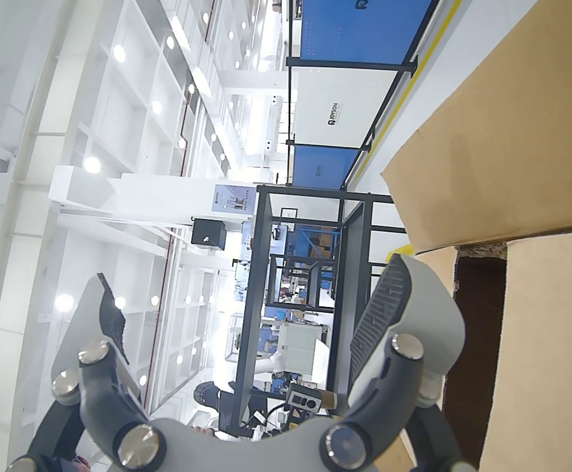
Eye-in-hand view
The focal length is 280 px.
**Question:** I'd like to know the distance between the spot at x=224, y=236 and the spot at x=73, y=375. In centimeters, please. Leave out the unit.
**Answer:** 393.4

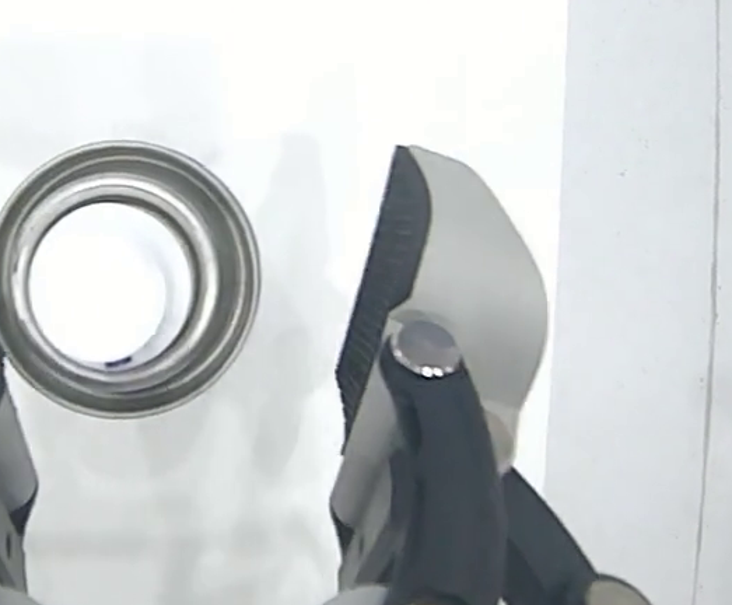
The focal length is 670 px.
**Question:** I'd like to know the distance between the spot at x=490, y=142 and the spot at x=623, y=383. In centimeters, please. Leave out the unit.
**Answer:** 72.9

